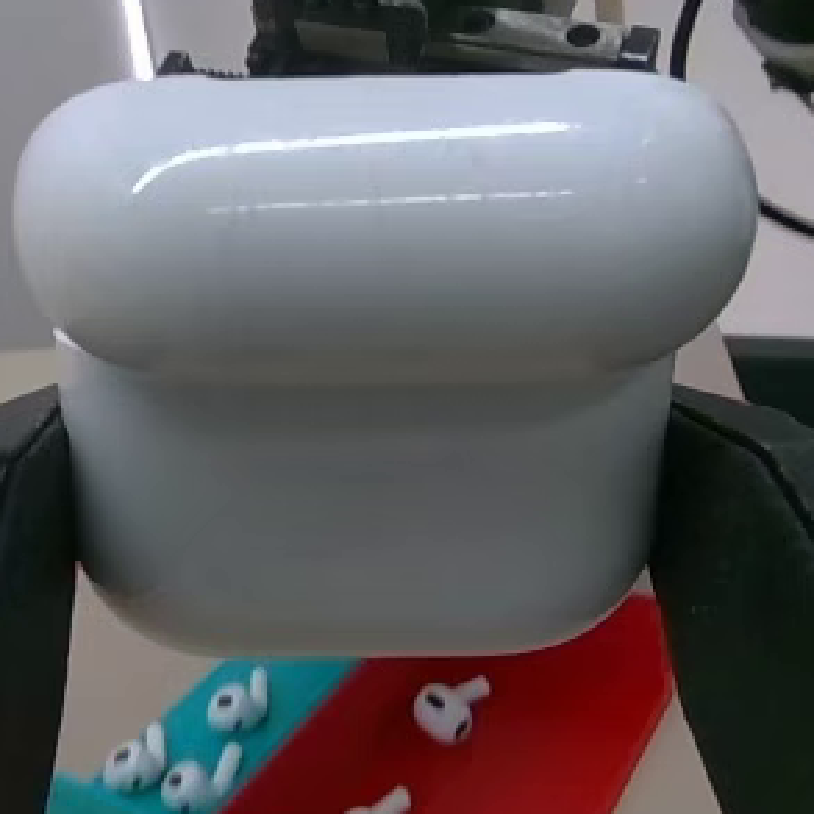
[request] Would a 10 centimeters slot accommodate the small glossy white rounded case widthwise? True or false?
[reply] true
